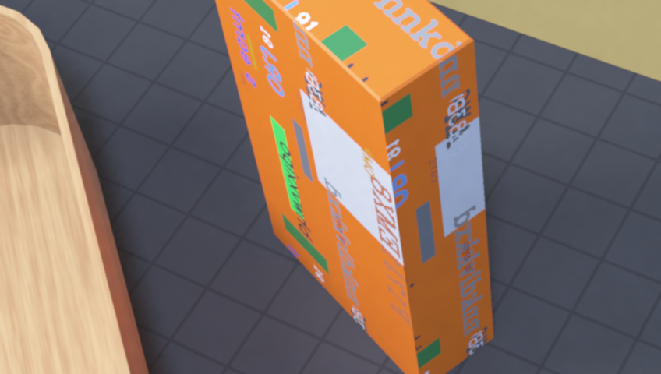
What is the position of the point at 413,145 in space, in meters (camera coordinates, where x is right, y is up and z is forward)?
(0.025, 0.013, 0.492)

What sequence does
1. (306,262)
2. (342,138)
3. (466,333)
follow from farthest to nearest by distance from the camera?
(306,262), (466,333), (342,138)

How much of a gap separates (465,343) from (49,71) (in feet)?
0.616

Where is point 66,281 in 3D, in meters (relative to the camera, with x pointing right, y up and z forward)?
(-0.106, -0.038, 0.648)

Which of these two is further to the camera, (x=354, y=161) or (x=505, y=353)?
(x=505, y=353)

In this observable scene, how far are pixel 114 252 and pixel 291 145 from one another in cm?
11.4

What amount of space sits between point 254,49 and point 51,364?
0.167 m

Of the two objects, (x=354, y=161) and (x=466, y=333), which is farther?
(x=466, y=333)

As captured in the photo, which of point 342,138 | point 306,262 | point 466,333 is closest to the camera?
point 342,138

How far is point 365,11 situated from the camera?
48.7 cm

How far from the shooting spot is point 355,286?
598mm

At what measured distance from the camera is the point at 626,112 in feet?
2.197

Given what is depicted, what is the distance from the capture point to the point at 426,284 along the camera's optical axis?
0.553 meters

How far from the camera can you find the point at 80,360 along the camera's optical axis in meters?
0.626

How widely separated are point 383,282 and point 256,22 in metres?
0.106

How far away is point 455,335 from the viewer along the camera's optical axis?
0.591m

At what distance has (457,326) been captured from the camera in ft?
1.928

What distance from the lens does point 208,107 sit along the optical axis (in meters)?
0.697

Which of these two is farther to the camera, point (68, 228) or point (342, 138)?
point (68, 228)

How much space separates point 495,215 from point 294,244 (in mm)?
82

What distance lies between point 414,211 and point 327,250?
9.0 cm

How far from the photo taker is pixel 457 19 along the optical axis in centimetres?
71.1

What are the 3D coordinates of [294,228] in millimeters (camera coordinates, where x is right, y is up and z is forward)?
(-14, -16, 623)
